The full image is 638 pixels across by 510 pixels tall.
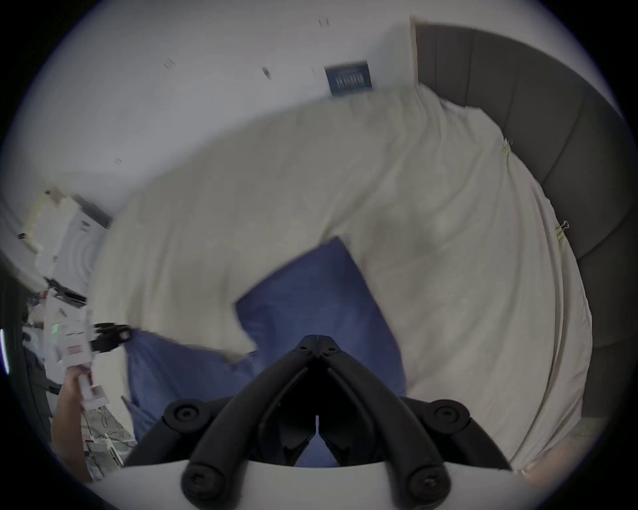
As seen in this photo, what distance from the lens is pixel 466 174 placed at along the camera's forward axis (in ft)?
0.729

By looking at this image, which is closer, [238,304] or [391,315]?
[391,315]

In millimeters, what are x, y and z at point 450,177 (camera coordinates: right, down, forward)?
(203, -121, 231)

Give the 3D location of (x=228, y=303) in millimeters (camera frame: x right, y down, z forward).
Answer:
(-138, 74, 261)

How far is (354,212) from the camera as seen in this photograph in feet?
0.848

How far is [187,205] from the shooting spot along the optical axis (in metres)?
0.413

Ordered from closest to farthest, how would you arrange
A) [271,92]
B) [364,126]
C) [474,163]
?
[474,163], [364,126], [271,92]

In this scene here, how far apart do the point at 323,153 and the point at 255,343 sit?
34.9 cm

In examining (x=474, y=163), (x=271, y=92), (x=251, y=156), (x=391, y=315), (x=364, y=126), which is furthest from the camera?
(x=271, y=92)

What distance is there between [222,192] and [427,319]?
45.4cm

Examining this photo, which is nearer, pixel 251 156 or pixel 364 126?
pixel 364 126

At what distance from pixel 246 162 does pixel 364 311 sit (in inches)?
16.81

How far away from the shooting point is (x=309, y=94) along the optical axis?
59.5cm

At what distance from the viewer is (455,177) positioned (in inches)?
8.98

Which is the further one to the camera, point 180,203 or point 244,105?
point 244,105

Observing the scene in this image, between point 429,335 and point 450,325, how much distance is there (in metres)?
0.028

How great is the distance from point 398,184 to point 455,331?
8.46 inches

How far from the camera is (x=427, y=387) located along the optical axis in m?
0.156

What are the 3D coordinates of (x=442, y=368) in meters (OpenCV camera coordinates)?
(0.140, 0.129, 0.159)

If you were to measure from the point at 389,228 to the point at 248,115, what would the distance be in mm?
812

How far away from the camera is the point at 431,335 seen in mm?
177

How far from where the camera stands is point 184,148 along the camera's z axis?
68.8 cm

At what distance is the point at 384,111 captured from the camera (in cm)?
35.5
